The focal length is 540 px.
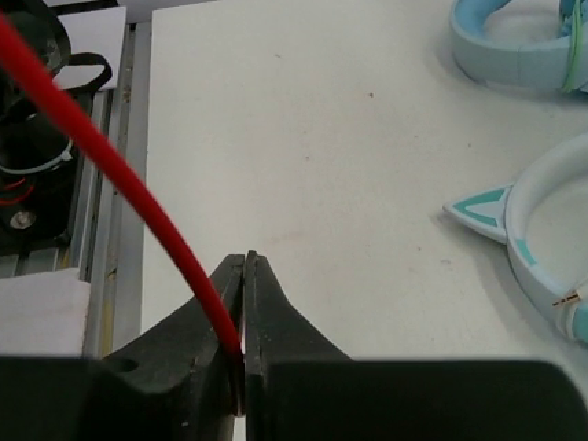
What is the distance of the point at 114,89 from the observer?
551 millimetres

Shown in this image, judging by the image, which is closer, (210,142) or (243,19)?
(210,142)

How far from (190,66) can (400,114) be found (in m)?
0.228

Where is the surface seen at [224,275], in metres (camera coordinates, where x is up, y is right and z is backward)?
(-0.013, -0.016, -0.127)

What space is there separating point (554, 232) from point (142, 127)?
1.185ft

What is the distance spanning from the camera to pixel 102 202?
0.439 meters

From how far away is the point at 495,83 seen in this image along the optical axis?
500 millimetres

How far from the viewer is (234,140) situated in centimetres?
46.5

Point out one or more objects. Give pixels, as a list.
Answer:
- smooth red cable [96, 144]

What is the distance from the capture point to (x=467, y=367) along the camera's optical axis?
0.036 metres

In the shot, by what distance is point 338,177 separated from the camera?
425 millimetres

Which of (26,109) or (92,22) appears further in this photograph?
(92,22)

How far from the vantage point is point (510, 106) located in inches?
18.68

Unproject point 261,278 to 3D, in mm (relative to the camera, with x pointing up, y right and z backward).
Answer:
(-13, -8, -123)

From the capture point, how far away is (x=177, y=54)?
57.6cm

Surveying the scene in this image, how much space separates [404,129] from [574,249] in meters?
0.165

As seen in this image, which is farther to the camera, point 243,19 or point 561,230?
point 243,19

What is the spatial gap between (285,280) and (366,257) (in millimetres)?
58
